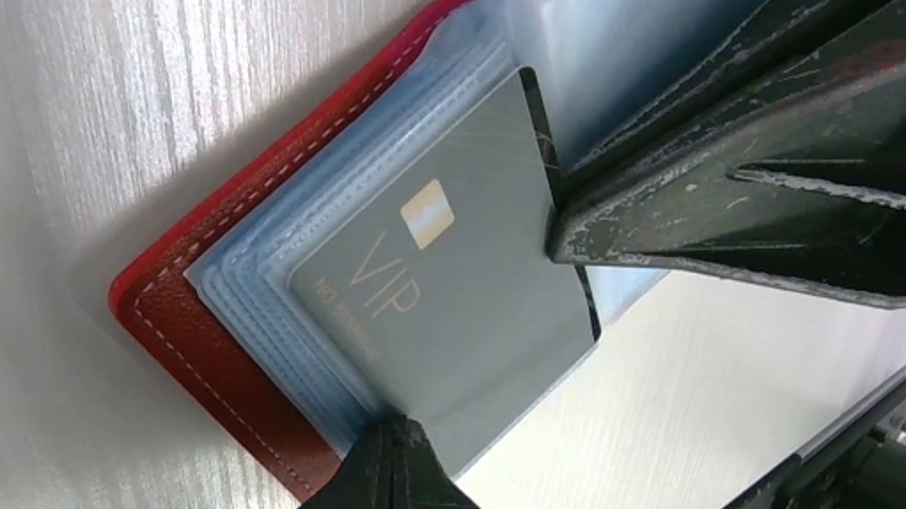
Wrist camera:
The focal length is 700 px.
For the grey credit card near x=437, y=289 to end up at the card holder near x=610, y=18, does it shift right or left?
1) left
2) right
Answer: 2)
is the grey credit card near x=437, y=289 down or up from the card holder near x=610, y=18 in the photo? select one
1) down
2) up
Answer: 1)
